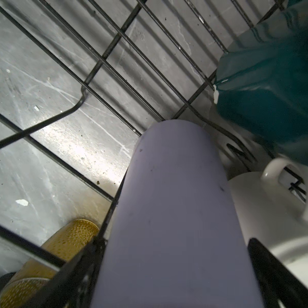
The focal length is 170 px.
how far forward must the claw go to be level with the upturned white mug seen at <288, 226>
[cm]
Approximately 1.9cm.
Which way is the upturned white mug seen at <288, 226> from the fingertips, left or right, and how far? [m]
Right by 0.078m.
